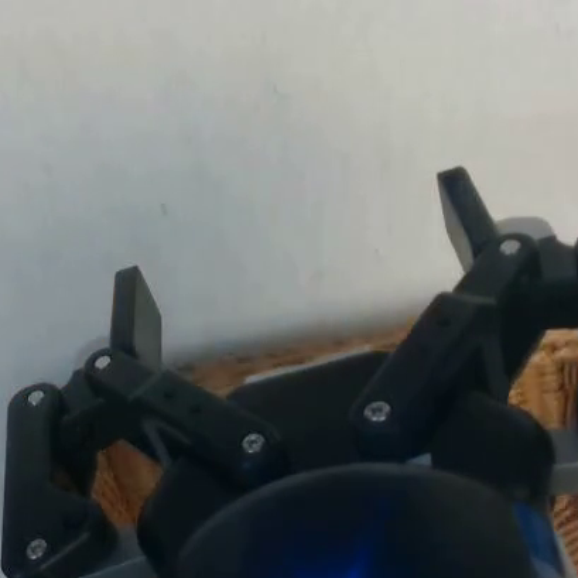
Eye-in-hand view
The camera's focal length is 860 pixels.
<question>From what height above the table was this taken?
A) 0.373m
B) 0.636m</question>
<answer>A</answer>
